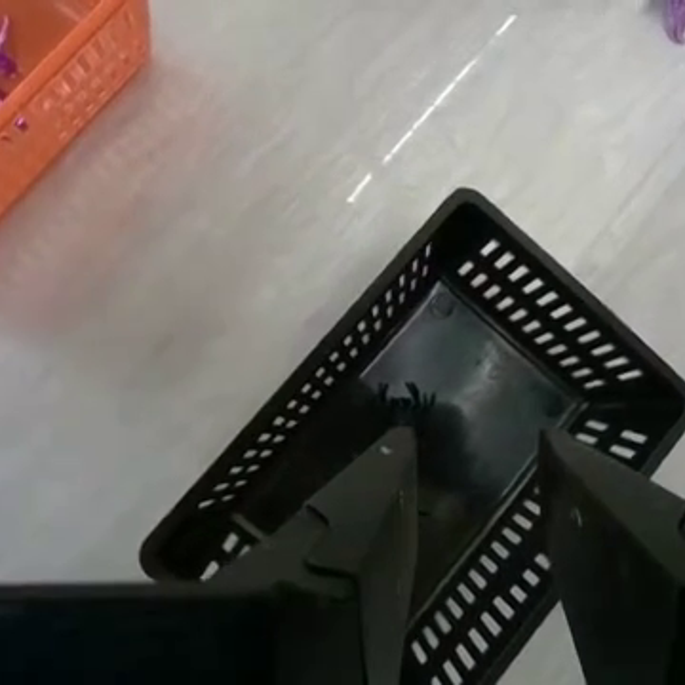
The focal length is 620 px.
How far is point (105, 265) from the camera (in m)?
0.23
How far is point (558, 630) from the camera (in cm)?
25.7
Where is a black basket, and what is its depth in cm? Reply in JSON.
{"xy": [480, 352], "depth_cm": 25.4}
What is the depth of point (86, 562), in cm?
22.9
